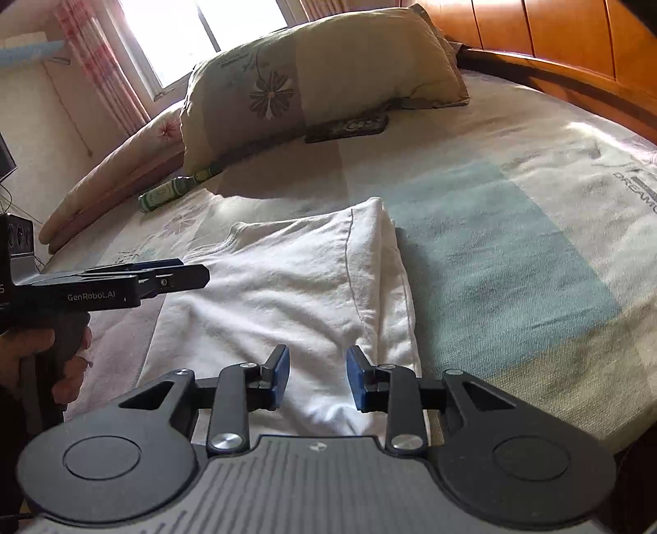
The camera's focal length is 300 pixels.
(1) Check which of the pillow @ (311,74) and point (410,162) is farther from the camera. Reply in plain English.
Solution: Of the pillow @ (311,74) and point (410,162), the camera is farther from the pillow @ (311,74).
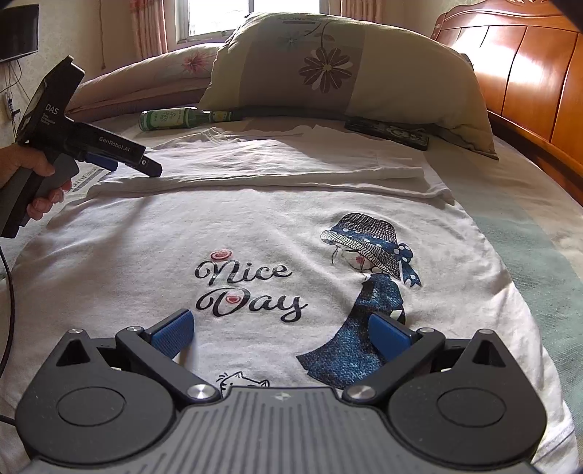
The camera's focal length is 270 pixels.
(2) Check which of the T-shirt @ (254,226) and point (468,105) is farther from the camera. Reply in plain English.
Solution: Of the T-shirt @ (254,226) and point (468,105), the camera is farther from point (468,105).
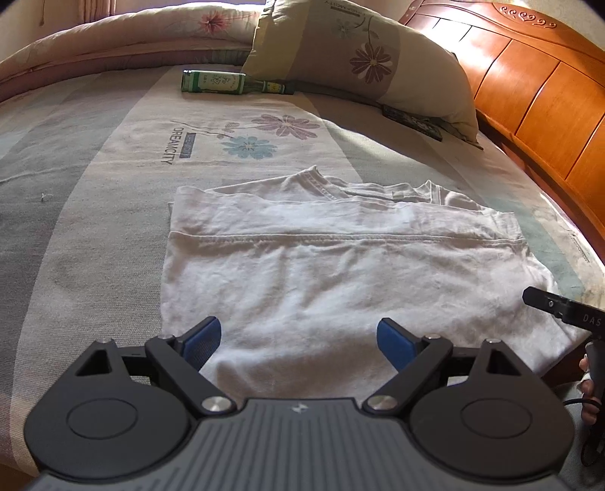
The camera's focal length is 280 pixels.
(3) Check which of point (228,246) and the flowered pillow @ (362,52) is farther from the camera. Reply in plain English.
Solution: Of point (228,246) and the flowered pillow @ (362,52), the camera is farther from the flowered pillow @ (362,52).
